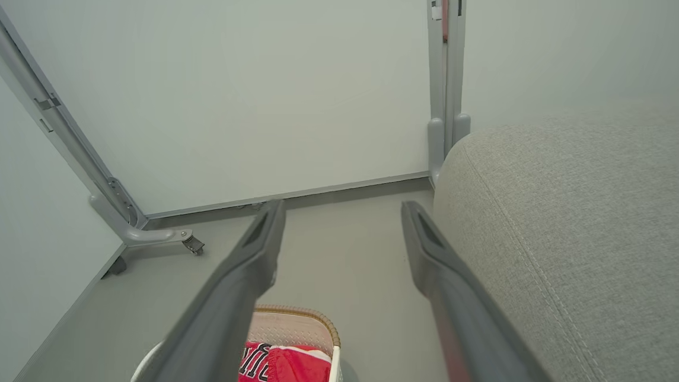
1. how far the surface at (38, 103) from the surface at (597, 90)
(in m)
1.373m
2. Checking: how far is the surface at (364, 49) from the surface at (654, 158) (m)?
0.548m
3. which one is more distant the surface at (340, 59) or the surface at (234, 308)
The surface at (340, 59)
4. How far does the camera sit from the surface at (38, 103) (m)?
0.650m
